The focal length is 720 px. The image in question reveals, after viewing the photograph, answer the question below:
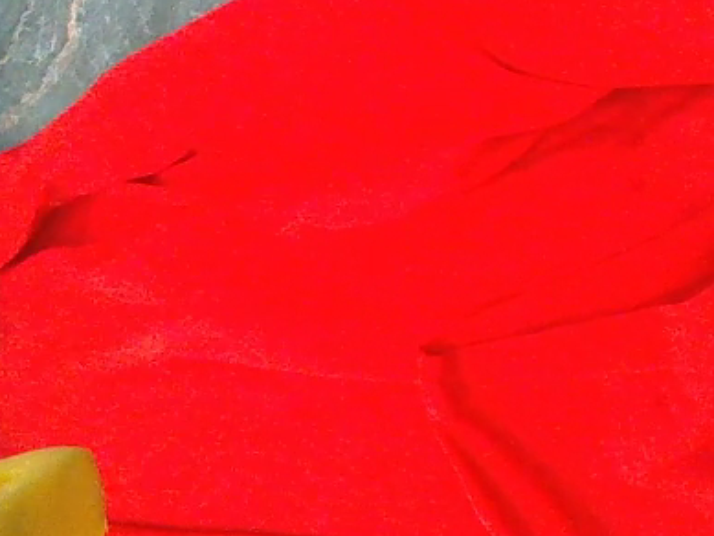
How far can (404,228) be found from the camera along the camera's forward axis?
0.263 m

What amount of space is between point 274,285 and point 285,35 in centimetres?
10.0

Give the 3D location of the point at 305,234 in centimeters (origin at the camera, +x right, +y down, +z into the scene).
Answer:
(-2.0, -1.4, 28.7)

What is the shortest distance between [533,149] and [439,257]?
0.170 feet

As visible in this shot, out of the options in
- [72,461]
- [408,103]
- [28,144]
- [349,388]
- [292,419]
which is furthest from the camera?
[28,144]

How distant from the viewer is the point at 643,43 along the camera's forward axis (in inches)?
7.57

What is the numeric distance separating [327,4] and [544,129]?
90 mm

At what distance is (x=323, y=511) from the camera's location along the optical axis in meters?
0.312

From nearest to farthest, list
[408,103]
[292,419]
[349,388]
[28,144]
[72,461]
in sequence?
[72,461]
[408,103]
[349,388]
[292,419]
[28,144]

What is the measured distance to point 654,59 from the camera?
0.639ft

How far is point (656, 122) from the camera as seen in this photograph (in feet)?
0.690

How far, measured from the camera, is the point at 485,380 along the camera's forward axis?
254mm

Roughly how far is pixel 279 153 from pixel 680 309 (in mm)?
160

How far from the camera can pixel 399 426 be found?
0.277 m

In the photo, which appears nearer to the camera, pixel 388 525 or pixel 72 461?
pixel 72 461

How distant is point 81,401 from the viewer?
38.8 cm

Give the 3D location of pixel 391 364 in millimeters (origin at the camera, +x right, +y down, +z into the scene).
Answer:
(14, 36, 273)

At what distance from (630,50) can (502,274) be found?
0.087 meters

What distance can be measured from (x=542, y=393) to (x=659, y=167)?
85mm

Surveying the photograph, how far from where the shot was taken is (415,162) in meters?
0.252

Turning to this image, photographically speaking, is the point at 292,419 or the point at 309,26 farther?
the point at 292,419

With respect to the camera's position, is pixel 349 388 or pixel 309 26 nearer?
pixel 309 26

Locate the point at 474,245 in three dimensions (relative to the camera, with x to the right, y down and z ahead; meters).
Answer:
(0.041, -0.008, 0.250)
